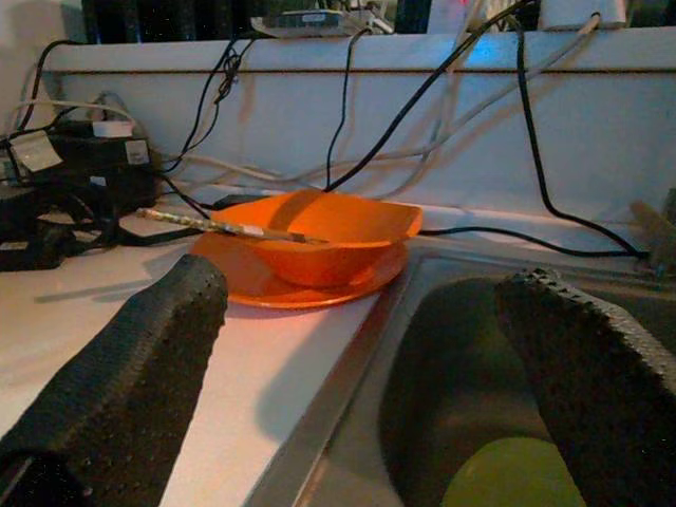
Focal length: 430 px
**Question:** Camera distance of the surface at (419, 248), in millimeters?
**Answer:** ~502 mm

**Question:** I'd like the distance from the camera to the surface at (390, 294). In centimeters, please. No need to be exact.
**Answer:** ~40 cm

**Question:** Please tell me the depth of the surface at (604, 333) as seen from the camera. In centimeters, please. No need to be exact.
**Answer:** ~7 cm

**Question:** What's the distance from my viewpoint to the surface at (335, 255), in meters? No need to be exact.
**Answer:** ~0.34 m

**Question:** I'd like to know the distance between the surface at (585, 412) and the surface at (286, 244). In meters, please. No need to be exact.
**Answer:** ~0.28 m

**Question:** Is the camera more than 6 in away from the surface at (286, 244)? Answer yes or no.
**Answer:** yes

